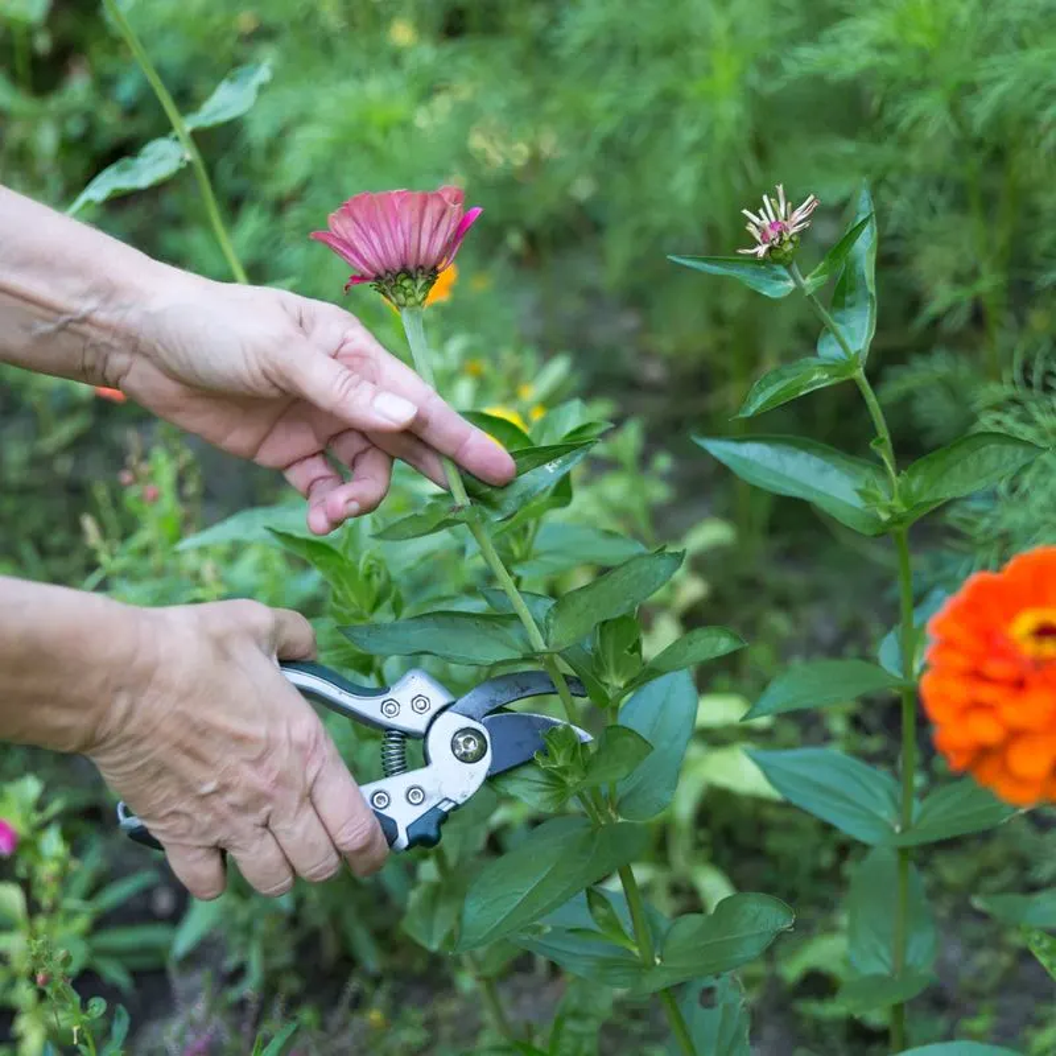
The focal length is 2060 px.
[INFO] the pruning shears at (442, 730) physical width: 2.8 in
[INFO] depth reading for the zinnia plant at (565, 643): 31.4 in
[INFO] camera range to the pruning shears at (442, 730): 33.5 in
[INFO] physical length of the pink zinnia flower at (399, 239): 2.5 in
